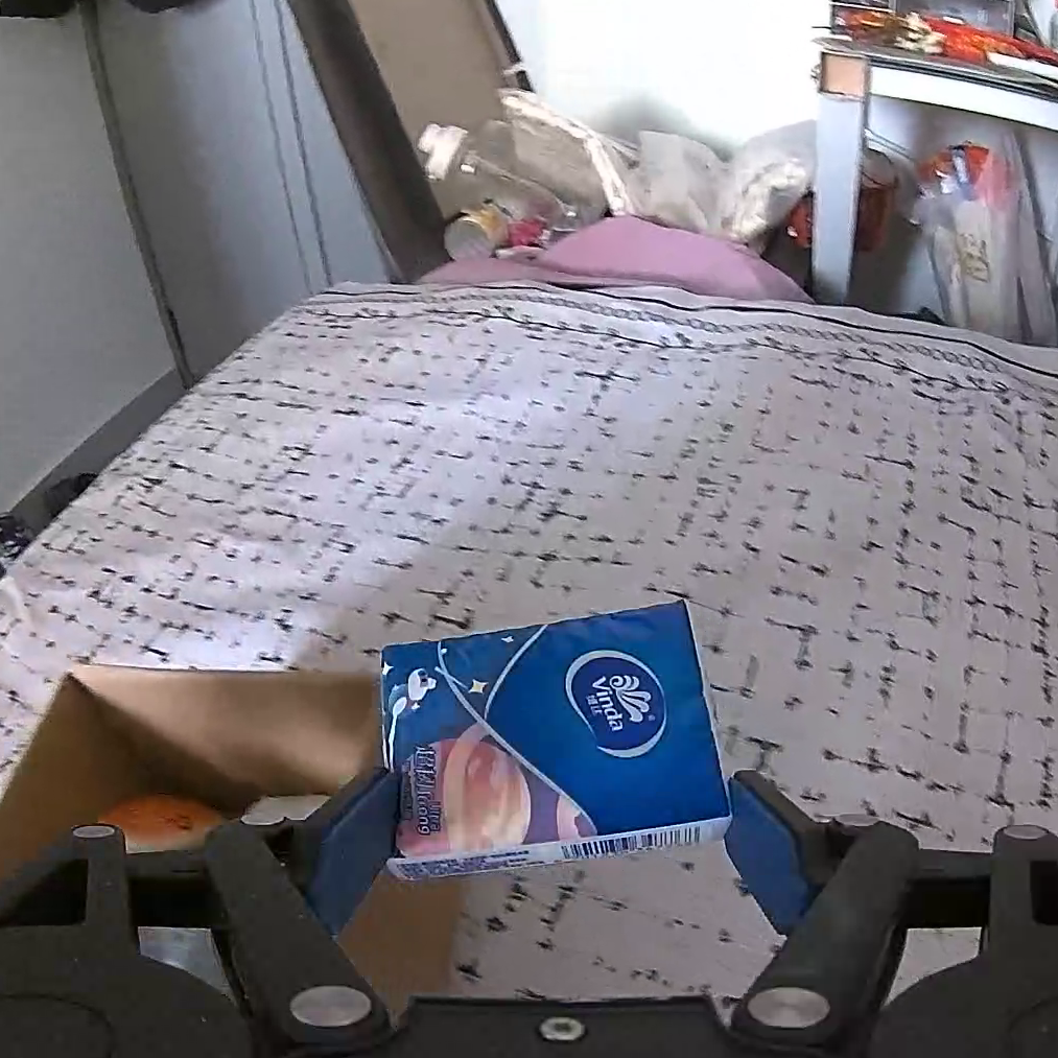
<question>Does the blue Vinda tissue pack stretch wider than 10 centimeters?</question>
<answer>no</answer>
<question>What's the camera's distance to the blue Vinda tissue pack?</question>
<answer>13.3 centimeters</answer>
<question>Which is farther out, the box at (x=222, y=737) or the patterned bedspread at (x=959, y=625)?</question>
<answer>the patterned bedspread</answer>
